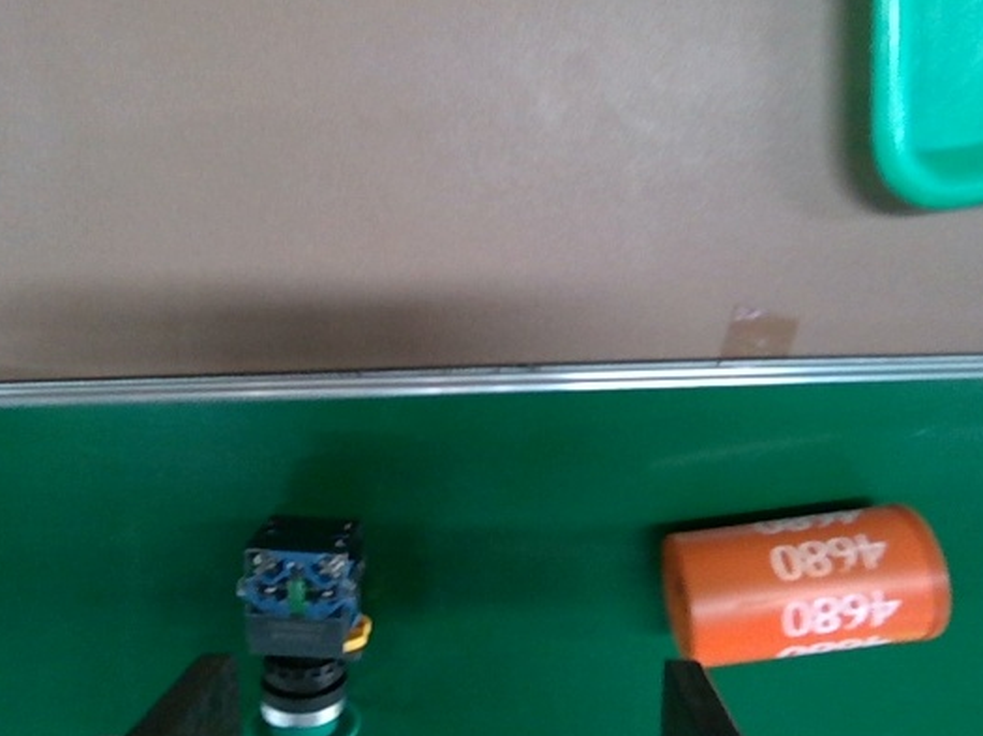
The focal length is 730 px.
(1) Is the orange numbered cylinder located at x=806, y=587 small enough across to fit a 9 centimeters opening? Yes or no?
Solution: yes
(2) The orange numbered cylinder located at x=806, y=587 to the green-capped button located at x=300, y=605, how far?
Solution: ~16.4 centimeters
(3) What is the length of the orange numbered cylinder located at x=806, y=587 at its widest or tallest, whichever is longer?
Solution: About 9.3 centimeters.
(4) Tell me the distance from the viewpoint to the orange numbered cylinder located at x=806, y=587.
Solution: About 23.6 centimeters from the camera.
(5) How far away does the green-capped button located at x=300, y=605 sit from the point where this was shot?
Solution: It's about 23.2 centimeters away.
